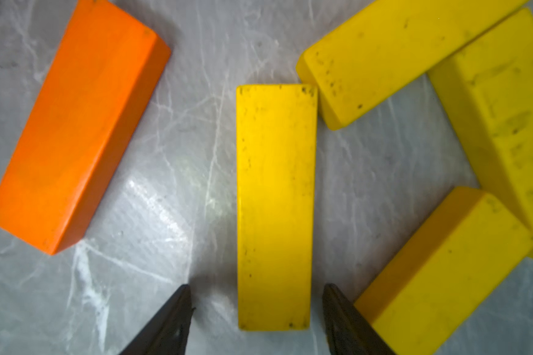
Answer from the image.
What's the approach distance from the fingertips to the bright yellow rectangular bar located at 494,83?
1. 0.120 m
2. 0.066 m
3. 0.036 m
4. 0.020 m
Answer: 4. 0.020 m
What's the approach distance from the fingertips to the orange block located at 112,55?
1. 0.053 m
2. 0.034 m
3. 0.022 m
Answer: 3. 0.022 m
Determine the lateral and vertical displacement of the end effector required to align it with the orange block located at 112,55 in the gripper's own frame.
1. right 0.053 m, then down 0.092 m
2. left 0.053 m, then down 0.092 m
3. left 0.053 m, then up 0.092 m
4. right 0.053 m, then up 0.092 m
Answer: 3. left 0.053 m, then up 0.092 m
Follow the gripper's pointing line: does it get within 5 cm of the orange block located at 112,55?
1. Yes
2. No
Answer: 2. No
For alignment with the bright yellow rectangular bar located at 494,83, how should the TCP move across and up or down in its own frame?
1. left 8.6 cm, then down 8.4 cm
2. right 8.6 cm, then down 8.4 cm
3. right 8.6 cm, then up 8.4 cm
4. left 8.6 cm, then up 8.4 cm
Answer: 3. right 8.6 cm, then up 8.4 cm
